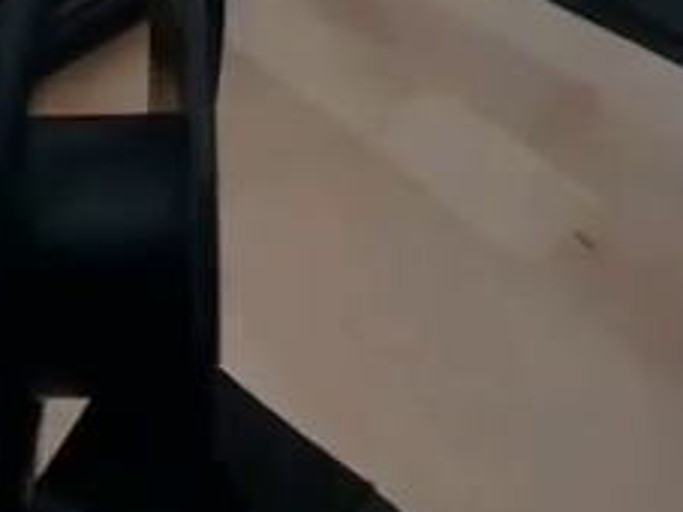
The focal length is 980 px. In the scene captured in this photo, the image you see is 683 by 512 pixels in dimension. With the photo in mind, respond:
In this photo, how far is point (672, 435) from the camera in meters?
0.336

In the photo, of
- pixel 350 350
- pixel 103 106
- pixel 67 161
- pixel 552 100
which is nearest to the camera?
pixel 67 161

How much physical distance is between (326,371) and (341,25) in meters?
0.204

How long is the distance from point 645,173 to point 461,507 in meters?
0.158

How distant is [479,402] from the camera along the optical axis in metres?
0.349

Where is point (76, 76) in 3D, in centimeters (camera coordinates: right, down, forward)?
(-13.8, -9.4, 49.5)

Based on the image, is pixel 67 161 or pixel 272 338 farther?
pixel 272 338

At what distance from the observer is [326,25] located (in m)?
0.495

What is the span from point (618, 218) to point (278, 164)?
13.6 centimetres

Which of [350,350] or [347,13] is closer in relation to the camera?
[350,350]

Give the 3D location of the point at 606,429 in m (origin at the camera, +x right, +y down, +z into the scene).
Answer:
(0.081, 0.055, 0.339)

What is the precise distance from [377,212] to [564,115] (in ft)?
0.290

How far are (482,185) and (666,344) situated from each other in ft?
0.310

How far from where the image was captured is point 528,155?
421mm

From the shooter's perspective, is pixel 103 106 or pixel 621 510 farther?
pixel 103 106

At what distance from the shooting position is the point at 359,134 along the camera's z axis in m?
0.441

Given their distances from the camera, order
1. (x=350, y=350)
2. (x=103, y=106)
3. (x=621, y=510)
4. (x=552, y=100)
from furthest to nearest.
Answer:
1. (x=103, y=106)
2. (x=552, y=100)
3. (x=350, y=350)
4. (x=621, y=510)

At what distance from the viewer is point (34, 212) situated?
3.98 inches

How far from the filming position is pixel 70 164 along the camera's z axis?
0.340ft

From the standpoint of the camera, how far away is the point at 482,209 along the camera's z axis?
0.404m

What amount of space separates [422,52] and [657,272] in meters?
0.155

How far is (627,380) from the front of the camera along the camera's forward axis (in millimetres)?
350

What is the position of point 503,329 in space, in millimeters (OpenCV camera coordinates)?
(54, 26, 367)
